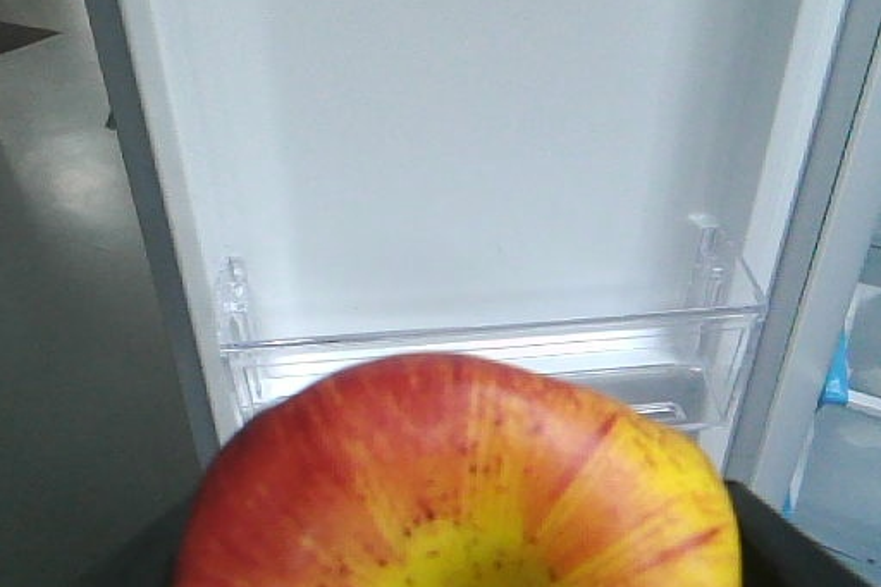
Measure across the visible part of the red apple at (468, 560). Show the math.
Real span ≈ 5.7 cm
Edges: (179, 560), (737, 560)
Span in pixels = 737 - 179 = 558 px
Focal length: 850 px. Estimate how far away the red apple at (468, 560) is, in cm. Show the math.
Distance = focal length · real span / span in pixels = 850 · 5.7 / 558 = 8.7 cm
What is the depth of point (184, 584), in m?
0.086
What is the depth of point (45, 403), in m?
2.149
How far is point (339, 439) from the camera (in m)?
0.087
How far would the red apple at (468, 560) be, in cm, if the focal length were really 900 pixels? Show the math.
Distance = focal length · real span / span in pixels = 900 · 5.7 / 558 = 9.2 cm
